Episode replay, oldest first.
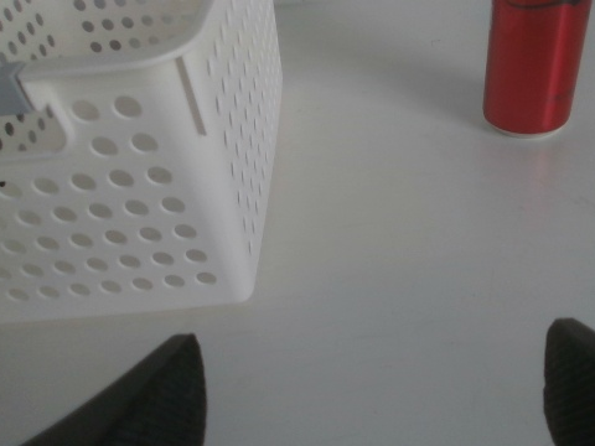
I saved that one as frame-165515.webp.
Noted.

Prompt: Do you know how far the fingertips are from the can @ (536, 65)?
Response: Around 10 in to the can @ (536, 65).

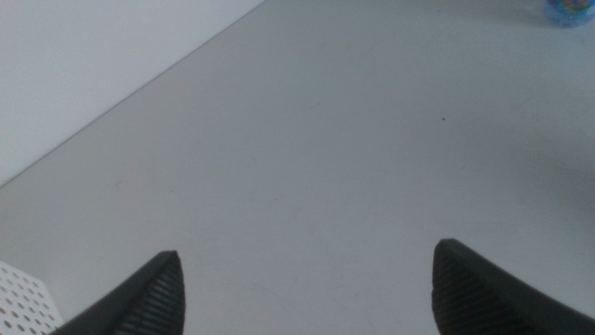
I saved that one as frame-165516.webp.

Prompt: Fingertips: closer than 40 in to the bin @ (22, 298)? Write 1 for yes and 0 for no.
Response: 1

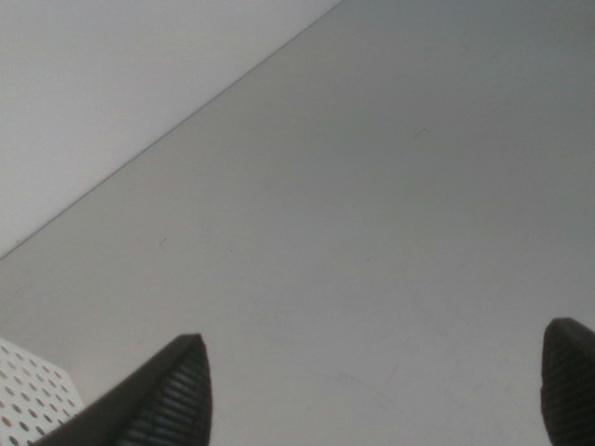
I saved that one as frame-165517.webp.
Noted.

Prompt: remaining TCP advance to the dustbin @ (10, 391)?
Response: Around 9 in forward.

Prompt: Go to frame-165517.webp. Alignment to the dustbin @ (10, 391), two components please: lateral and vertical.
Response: About 10 in left and 7 in down.

